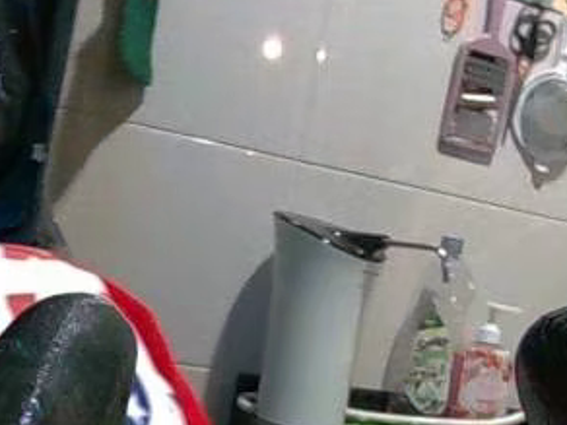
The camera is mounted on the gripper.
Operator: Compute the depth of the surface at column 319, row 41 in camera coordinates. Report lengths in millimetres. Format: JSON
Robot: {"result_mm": 1032}
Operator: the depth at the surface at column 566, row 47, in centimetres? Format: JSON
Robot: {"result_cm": 113.6}
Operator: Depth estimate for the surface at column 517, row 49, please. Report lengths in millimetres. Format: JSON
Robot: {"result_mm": 1114}
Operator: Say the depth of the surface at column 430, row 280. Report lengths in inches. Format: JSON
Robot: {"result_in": 41.6}
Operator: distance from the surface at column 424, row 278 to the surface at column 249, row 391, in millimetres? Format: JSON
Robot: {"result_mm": 283}
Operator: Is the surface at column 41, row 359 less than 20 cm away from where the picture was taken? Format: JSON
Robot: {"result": true}
